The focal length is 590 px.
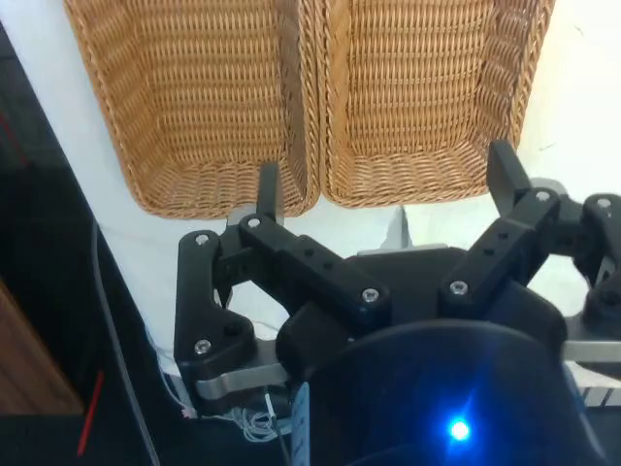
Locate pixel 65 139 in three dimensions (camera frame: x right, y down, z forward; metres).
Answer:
(-0.268, -0.113, 0.647)

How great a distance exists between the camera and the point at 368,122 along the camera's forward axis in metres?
0.611

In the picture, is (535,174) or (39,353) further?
(39,353)

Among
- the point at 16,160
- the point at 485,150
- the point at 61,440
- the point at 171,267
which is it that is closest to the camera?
the point at 485,150

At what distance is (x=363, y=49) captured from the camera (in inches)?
21.78

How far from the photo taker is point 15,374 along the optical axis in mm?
1060

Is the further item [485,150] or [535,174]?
[535,174]

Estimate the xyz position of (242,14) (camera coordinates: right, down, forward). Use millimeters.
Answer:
(-63, -207, 535)

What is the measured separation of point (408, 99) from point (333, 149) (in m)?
0.091

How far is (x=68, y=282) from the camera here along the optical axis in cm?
123.1

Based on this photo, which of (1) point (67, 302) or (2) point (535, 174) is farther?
(1) point (67, 302)

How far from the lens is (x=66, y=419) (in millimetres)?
1199

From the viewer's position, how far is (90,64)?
51.2 cm

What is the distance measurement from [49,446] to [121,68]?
91.5 cm

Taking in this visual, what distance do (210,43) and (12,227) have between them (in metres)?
0.933

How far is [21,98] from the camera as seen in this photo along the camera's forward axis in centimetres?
124.9

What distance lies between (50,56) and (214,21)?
0.555ft

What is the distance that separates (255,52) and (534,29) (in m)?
0.247

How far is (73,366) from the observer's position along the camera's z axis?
117.4cm

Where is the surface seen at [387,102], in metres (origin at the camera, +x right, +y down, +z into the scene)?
(0.075, -0.142, 0.594)

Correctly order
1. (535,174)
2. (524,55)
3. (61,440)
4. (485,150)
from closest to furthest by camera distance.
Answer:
1. (524,55)
2. (485,150)
3. (535,174)
4. (61,440)

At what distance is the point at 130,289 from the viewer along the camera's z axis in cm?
83.2

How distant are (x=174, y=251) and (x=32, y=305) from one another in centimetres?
58.4
